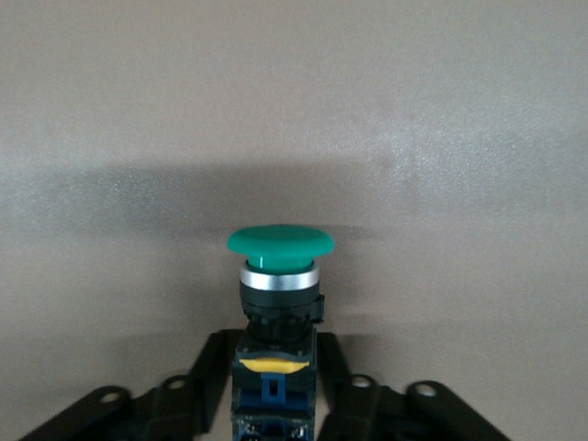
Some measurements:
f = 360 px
**Am I right that the button located at [280, 276] is closer to the camera than point [490, 310], or not?**
Yep.

**What's the distance from my viewpoint to point [344, 170]?**
146 mm.

**What distance is point [450, 117] from the camera at?**
141 mm.

**Please tell me the depth of point [150, 143] as seen from the camera.**
150 mm.

**Check: point [571, 73] nearer than 100 mm to camera?**
Nope.

**Depth reading at point [9, 179]?**
155 mm.

